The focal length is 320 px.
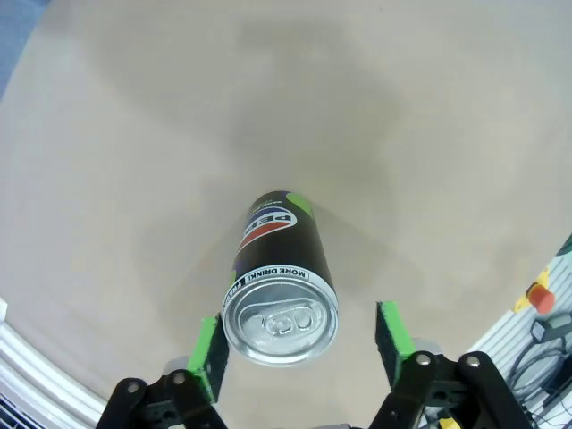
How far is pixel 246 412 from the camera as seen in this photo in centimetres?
36.0

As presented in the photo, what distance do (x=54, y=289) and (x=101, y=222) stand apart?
0.394ft

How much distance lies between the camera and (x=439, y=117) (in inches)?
9.63

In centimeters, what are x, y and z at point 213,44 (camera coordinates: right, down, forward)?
(-5.7, -13.6, 22.3)

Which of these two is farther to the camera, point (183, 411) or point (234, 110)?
point (234, 110)

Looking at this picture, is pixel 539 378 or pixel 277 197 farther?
pixel 539 378

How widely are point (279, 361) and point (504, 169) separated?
27.1 centimetres

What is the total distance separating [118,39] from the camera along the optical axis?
0.216 m

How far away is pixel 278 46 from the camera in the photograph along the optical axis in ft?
0.738

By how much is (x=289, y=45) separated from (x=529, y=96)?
9.19 inches

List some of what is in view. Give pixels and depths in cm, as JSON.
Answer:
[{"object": "table", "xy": [134, 134], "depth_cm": 24.5}, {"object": "can", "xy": [281, 295], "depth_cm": 11.9}]

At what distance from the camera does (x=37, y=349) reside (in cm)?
33.1

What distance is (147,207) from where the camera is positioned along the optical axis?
0.267 meters

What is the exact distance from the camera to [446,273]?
0.295 m

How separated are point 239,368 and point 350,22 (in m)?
0.353

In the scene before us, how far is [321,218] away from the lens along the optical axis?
27.3 centimetres

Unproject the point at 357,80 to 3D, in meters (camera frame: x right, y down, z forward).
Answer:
(0.055, -0.109, 0.235)
